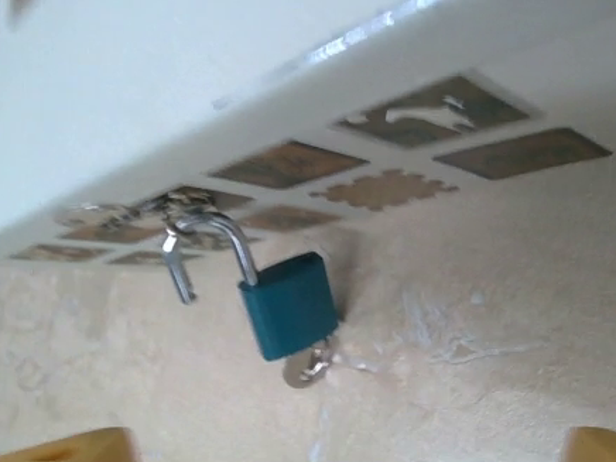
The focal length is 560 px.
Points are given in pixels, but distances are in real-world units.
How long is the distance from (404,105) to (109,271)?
0.230 meters

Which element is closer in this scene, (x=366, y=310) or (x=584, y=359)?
(x=584, y=359)

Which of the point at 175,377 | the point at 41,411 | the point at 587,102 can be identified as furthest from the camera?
the point at 41,411

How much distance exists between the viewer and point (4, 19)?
0.480ft

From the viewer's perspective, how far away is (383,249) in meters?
0.160

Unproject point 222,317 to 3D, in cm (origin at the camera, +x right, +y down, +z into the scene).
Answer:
(-3.2, 3.3, 21.2)

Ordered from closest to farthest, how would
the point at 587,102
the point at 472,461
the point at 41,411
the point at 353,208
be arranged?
the point at 587,102 → the point at 472,461 → the point at 353,208 → the point at 41,411

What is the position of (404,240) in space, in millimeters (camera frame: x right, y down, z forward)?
(27, 3, 155)

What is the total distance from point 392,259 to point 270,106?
88 millimetres

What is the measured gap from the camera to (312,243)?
0.594 feet

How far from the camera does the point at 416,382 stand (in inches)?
5.82

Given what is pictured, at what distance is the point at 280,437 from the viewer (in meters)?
0.183

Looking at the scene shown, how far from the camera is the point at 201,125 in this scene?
84 millimetres

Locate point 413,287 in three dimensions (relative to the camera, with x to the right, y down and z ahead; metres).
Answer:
(0.029, 0.016, 0.151)

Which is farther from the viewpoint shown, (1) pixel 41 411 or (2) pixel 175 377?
(1) pixel 41 411

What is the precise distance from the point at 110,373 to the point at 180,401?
0.061 metres

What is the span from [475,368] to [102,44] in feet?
0.358

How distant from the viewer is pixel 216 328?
0.701 feet

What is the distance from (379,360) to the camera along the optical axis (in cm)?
15.7

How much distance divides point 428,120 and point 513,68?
19mm

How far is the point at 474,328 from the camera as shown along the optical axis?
13.7cm

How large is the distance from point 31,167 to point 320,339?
85 mm

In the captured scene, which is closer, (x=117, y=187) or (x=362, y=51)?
(x=362, y=51)
